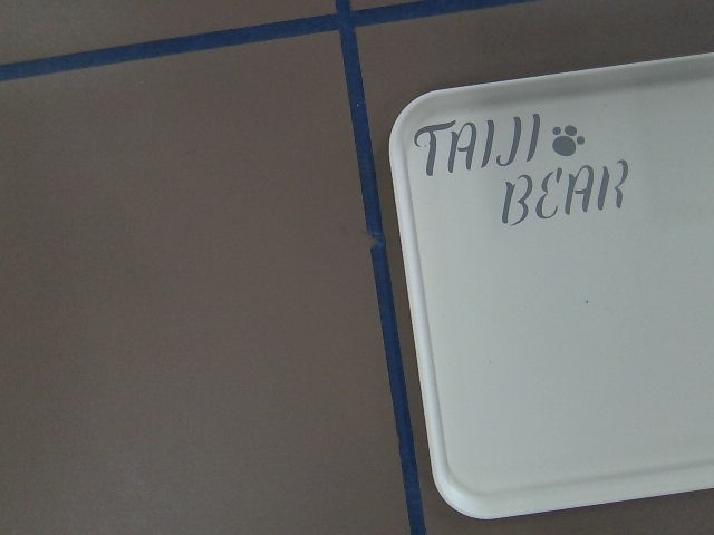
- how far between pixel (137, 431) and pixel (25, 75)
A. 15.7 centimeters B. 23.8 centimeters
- B
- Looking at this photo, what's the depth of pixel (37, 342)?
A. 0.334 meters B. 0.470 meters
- A
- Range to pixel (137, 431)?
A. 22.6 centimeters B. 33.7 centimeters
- B
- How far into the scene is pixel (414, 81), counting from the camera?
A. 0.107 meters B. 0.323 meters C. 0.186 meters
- B
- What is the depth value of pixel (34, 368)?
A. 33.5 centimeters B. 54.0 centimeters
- A
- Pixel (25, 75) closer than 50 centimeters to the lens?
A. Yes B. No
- A
